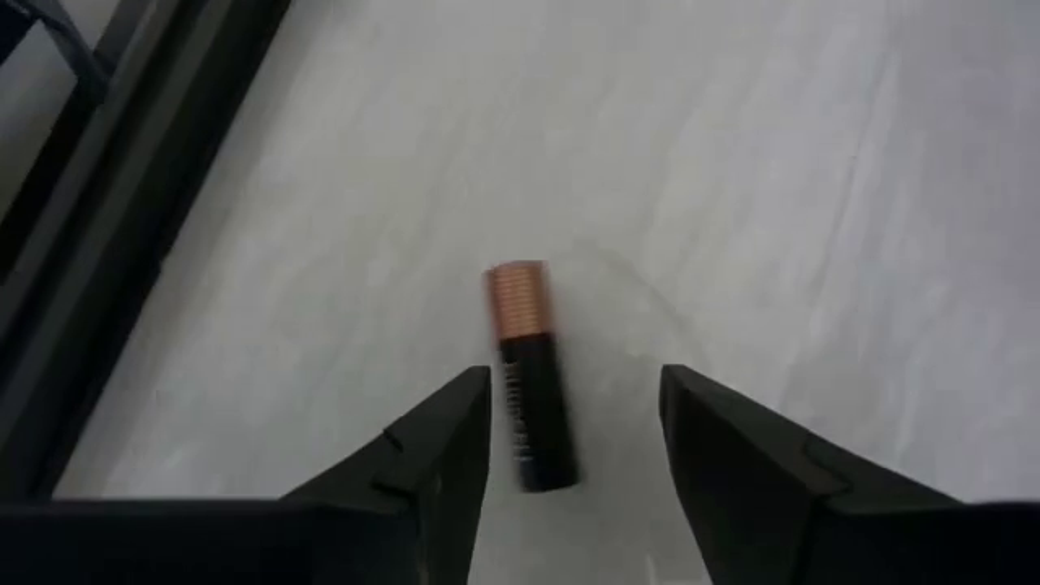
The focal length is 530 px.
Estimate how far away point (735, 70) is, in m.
0.126
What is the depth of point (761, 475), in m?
0.068
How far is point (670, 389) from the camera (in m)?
0.097
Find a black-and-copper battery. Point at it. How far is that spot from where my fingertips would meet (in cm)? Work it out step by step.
Where the fingertips would meet: at (572, 389), depth ≈ 11.0 cm
Black-and-copper battery: at (517, 278), depth ≈ 10.9 cm
Ahead = object depth − fingertip depth = 10.9 − 11.0 = -0.1 cm
Right of the fingertips ≈ -1.1 cm
Down from the fingertips ≈ -2.3 cm
Total distance = √(ahead² + right² + down²) = √((-0.1)² + (-1.1)² + (-2.3)²) = 2.6 cm
